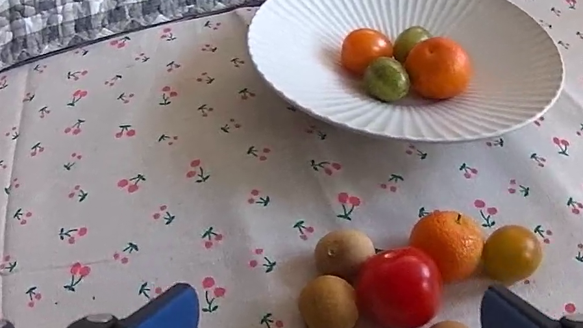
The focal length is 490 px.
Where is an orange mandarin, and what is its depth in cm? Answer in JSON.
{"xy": [449, 242], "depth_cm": 21.9}
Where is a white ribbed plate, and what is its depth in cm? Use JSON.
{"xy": [504, 104], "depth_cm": 28.9}
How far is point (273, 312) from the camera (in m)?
0.222
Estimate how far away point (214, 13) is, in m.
0.400
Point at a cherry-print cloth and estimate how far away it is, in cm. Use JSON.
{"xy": [89, 162], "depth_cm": 28.3}
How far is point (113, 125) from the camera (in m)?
0.306
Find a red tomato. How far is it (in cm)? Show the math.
Position in the image: (400, 288)
Opposite edges: (358, 299), (441, 281)
Apparent size = sqrt((441 - 358)^2 + (299 - 281)^2) = 85 px
Real size: about 3.8 cm
Distance from the camera = focal length * real size / apparent size = 490 * 3.8 / 85 = 21.9 cm
